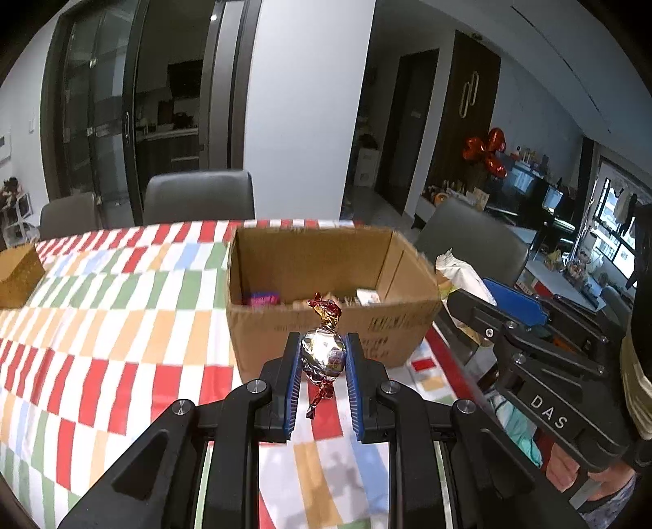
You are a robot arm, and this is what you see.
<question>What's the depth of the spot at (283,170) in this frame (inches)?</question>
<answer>around 50.8 in</answer>
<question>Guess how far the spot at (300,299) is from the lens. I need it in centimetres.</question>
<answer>around 40.3 cm</answer>
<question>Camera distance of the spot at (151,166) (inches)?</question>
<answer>around 101.1 in</answer>
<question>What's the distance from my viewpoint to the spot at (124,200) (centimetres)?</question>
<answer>around 128.2 cm</answer>
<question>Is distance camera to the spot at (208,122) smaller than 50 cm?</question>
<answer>no</answer>
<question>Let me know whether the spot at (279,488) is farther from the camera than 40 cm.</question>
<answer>no</answer>
